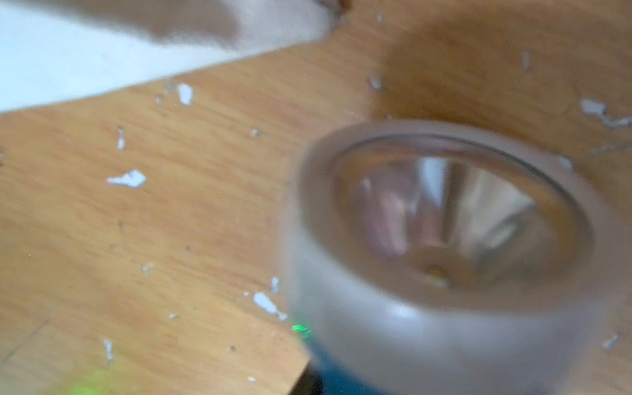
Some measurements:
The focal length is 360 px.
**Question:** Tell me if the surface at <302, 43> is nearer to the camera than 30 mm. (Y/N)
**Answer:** N.

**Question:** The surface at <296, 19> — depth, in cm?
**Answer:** 7 cm.

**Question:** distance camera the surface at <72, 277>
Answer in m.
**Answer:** 0.13 m.

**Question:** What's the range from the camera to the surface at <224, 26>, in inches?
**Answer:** 3 in.

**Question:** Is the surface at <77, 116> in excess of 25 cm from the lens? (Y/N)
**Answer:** N.

